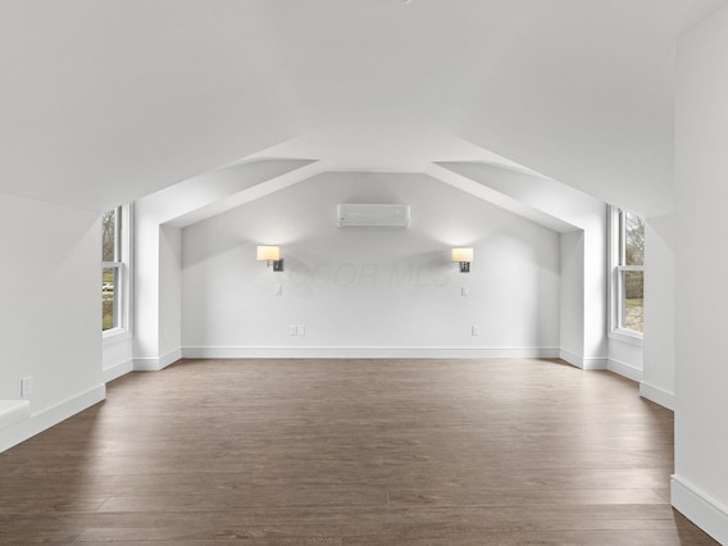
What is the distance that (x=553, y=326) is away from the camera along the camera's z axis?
6429 mm

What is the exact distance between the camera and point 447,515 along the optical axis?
2.31 meters

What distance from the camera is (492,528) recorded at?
2.20 meters

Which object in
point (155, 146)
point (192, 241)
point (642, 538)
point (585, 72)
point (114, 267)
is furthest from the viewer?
point (192, 241)

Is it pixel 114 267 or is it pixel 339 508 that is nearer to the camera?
pixel 339 508

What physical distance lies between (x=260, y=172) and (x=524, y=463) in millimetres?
4168

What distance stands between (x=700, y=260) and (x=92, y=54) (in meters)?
2.91

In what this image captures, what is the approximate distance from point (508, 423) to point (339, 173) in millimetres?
3945

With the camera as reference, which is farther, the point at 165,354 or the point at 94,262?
the point at 165,354

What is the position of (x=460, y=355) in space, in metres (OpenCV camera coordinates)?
(1.28, 1.09, 6.41)

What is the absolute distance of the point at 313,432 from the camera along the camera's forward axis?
351cm

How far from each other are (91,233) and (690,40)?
4326mm

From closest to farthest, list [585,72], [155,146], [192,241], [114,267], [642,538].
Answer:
[642,538], [585,72], [155,146], [114,267], [192,241]

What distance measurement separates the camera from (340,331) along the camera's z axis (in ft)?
21.1

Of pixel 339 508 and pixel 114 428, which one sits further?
pixel 114 428

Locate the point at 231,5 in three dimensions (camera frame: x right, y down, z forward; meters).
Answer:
(-0.64, -1.30, 2.37)

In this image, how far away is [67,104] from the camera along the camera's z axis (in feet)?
8.21

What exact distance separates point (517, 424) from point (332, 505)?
1834 mm

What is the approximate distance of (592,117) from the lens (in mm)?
3163

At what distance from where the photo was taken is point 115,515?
2.32m

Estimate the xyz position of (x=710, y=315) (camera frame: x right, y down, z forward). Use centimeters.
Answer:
(151, 19, 210)

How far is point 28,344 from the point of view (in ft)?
11.1

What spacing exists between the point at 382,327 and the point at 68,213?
3841 millimetres
